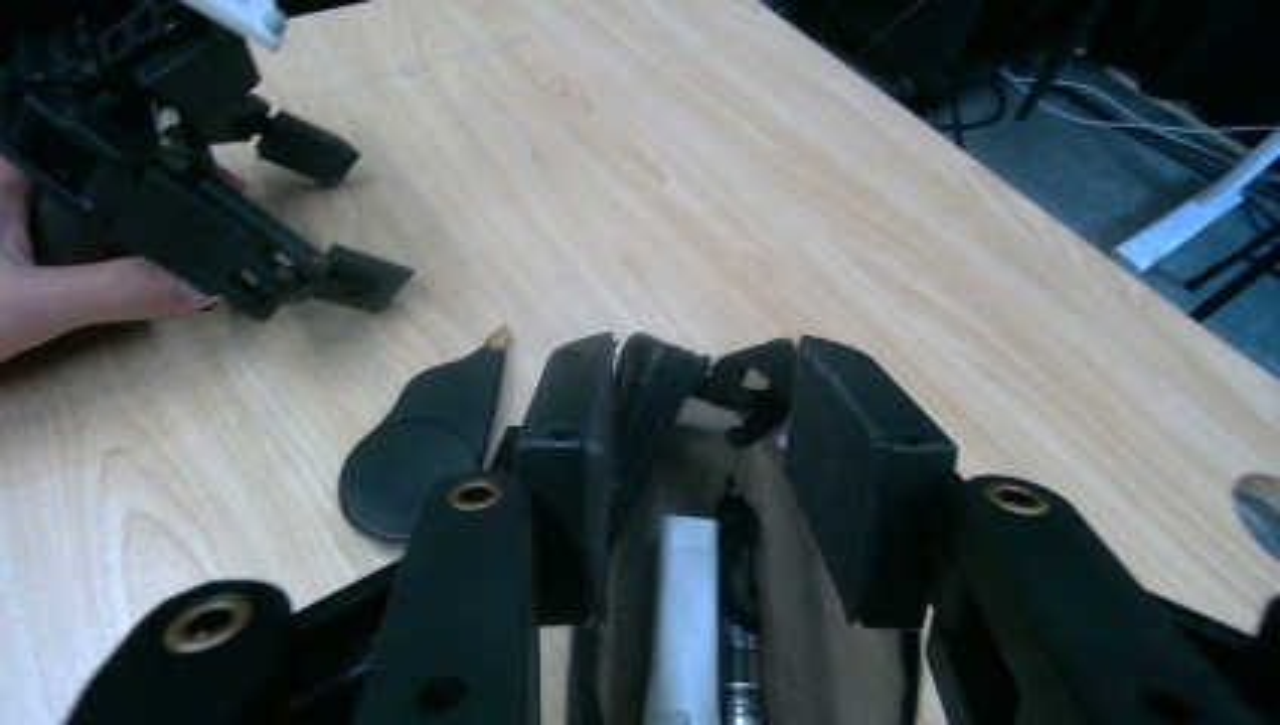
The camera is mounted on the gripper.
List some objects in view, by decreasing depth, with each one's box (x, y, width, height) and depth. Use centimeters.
black pen: [715, 480, 49, 245], 24.7 cm
white rectangular stick: [643, 517, 79, 208], 20.4 cm

